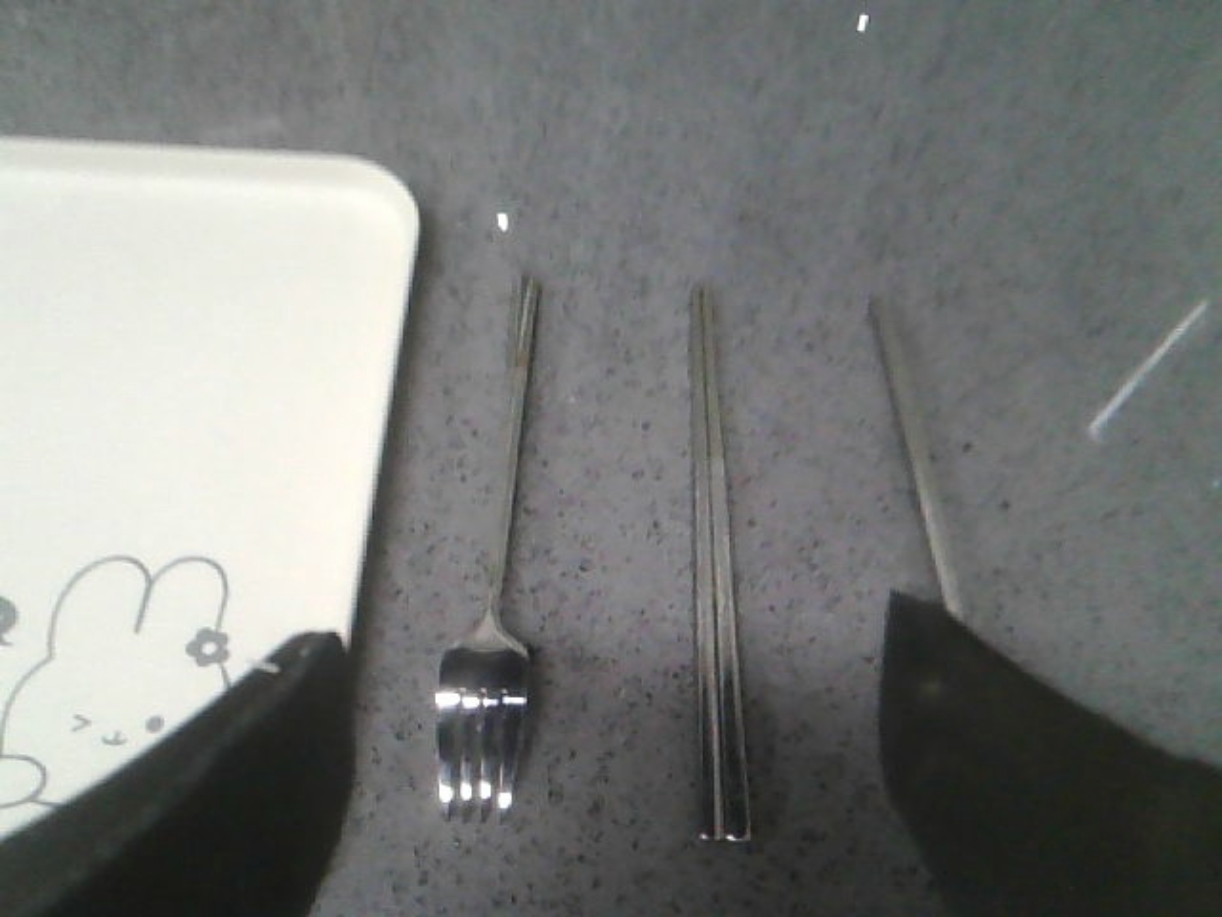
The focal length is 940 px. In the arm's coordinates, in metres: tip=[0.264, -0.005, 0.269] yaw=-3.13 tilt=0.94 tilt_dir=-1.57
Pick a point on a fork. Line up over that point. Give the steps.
Fork: at (485, 667)
Spot straight below the gripper: (621, 885)
Error right in the picture: about -0.037 m
Error up in the picture: about 0.054 m
Picture right, in the arm's axes = (cos(yaw), sin(yaw)) = (cos(-3.13), sin(-3.13)) = (-1.000, -0.012)
Picture up, in the arm's axes = (-sin(yaw), cos(yaw)) = (0.012, -1.000)
Move = error right * picture right + error up * picture up = -0.037 * (-1.000, -0.012) + 0.054 * (0.012, -1.000) = (0.038, -0.054) m
Goal = tip + move = (0.264, -0.005) + (0.038, -0.054) = (0.302, -0.059) m
Distance to move = sqrt(0.038^2 + (-0.054)^2) = 0.066 m
Lined up before moving (within 0.02 m)? 0.066 >= 0.02, so no
